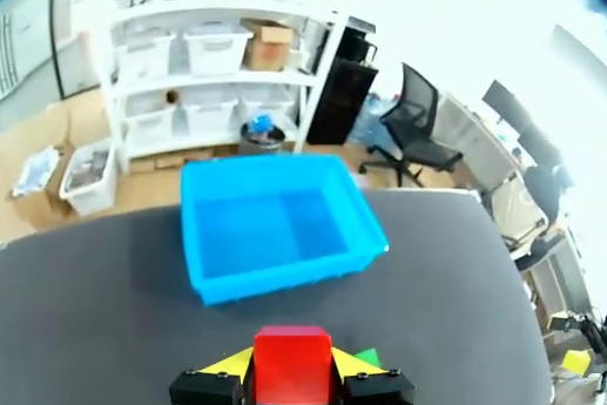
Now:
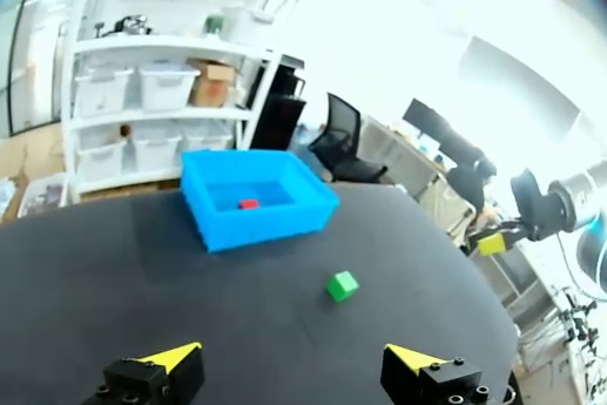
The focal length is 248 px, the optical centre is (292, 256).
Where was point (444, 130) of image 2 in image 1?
[525, 122]
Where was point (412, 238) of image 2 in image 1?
[476, 276]
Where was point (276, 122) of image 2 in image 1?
[344, 91]
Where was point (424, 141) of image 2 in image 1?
[503, 128]
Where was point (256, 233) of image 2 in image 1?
[267, 286]
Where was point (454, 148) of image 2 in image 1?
[534, 144]
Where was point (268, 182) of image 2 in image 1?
[308, 191]
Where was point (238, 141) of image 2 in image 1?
[302, 107]
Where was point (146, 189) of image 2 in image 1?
[199, 155]
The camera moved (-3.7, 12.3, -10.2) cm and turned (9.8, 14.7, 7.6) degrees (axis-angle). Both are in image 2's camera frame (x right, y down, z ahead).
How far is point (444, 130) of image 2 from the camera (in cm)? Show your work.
In image 1: (525, 122)
Lens distortion: too large to triangulate
Depth ≈ 233.5 cm
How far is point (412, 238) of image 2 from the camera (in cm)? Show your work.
In image 1: (476, 276)
Lens distortion: too large to triangulate
Depth ≈ 59.7 cm
